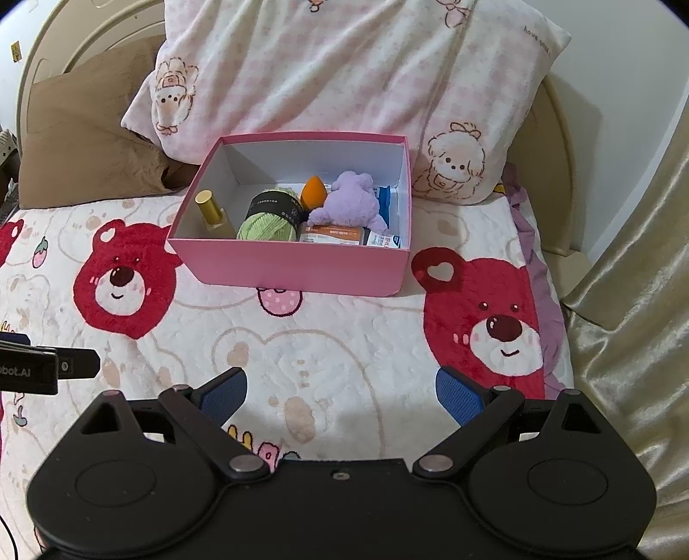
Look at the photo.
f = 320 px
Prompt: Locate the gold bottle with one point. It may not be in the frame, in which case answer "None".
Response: (209,211)

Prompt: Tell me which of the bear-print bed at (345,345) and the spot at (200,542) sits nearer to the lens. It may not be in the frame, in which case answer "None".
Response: the spot at (200,542)

